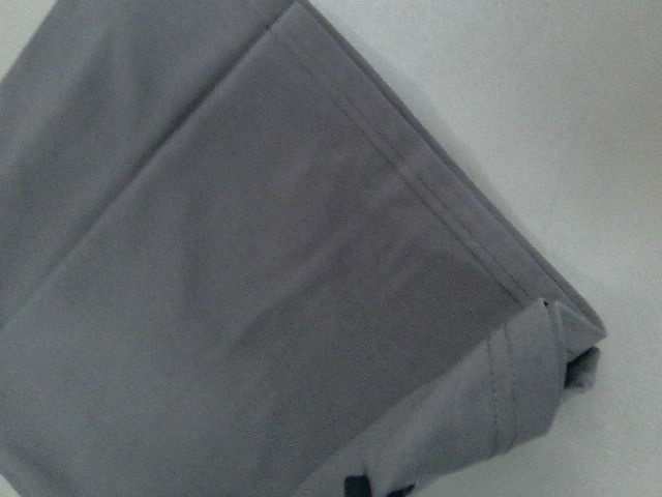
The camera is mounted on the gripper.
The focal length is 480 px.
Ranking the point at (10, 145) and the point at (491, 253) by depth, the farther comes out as the point at (10, 145).
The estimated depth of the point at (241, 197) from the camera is 0.265m.
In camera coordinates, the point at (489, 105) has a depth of 0.241m.
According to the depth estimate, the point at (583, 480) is 0.255m from the camera.
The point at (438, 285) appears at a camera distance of 0.251m.
